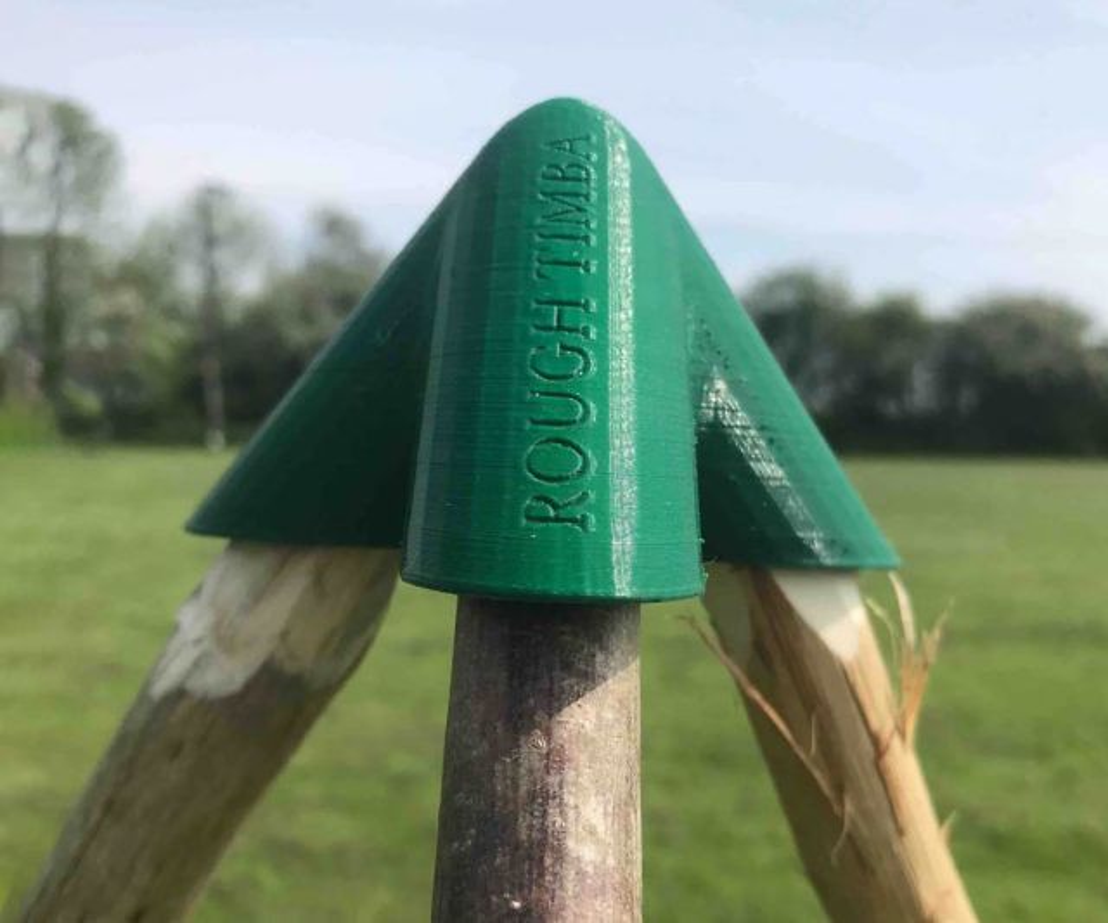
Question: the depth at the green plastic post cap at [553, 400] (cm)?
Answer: 32.4 cm

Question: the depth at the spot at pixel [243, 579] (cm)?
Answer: 37.8 cm

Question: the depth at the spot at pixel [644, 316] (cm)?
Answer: 33.8 cm

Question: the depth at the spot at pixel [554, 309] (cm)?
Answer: 33.1 cm

